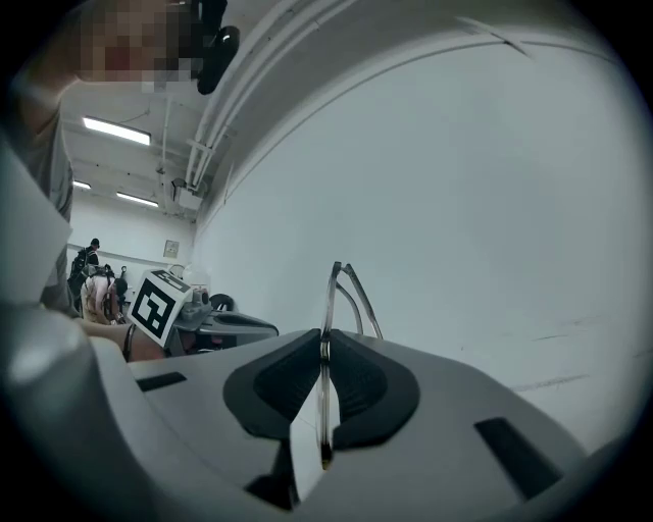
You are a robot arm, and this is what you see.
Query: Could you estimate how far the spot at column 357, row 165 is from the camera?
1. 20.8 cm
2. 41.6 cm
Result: 2. 41.6 cm
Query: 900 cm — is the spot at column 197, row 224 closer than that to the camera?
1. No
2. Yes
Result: 2. Yes
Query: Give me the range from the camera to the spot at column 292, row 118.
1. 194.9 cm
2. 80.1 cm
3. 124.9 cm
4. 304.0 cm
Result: 2. 80.1 cm
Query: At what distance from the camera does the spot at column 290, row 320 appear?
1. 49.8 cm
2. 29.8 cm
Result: 1. 49.8 cm
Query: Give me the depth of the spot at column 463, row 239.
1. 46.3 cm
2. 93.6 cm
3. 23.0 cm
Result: 3. 23.0 cm
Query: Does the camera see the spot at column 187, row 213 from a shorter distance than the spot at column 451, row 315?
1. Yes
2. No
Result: 2. No
